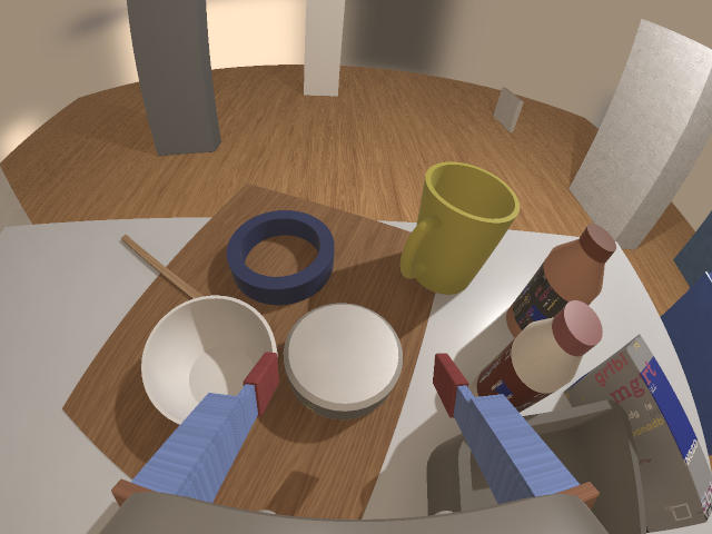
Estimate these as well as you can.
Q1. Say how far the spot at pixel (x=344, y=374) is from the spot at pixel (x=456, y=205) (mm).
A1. 196

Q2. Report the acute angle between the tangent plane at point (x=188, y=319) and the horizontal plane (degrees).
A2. 75

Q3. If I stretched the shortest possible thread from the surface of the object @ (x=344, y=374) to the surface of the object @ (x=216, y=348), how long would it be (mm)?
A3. 5

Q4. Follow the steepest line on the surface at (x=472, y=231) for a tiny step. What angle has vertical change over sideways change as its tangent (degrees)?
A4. 86

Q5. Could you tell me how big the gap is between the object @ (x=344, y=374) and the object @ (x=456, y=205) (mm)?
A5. 43

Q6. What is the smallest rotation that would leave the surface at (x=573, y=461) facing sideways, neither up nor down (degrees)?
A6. 90

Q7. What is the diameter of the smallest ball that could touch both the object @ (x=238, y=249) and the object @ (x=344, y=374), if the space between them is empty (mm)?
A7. 31

